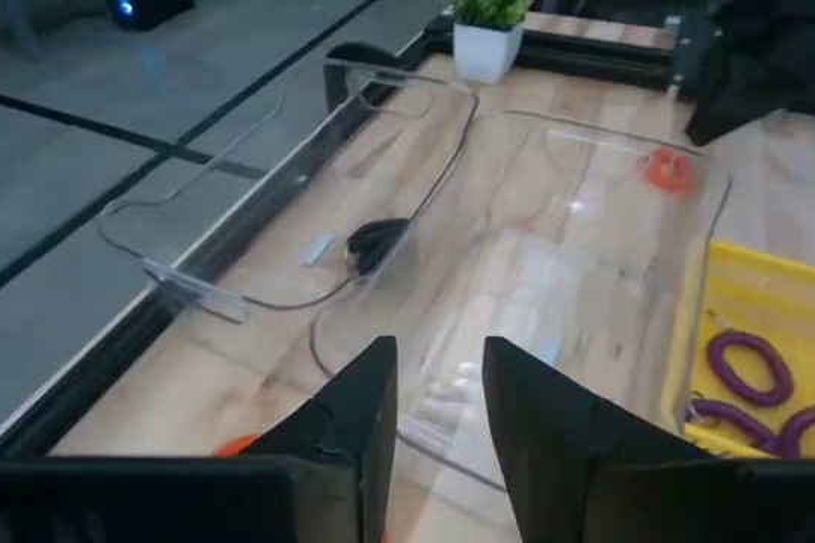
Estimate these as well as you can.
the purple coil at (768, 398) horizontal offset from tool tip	Right by 8.6 in.
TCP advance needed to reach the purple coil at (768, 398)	6.3 in.
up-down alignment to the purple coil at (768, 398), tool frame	Down by 4.7 in.
